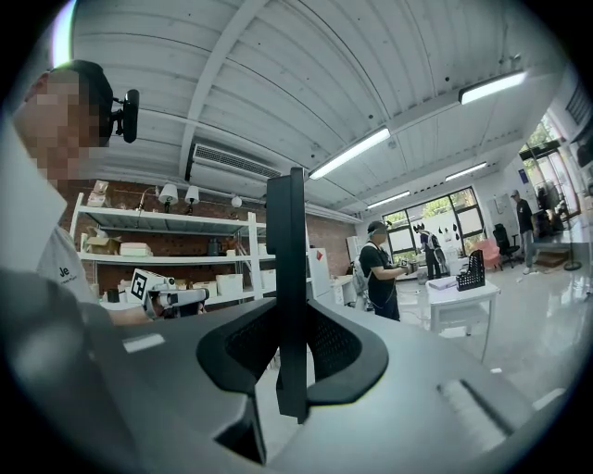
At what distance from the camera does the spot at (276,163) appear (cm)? 218.3
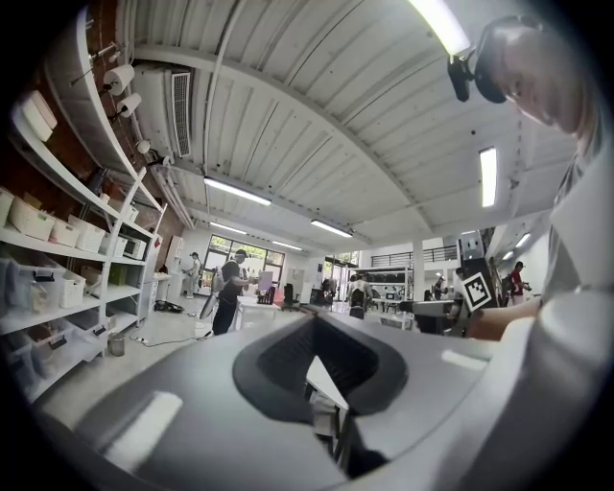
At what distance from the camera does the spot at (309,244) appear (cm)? 539.9
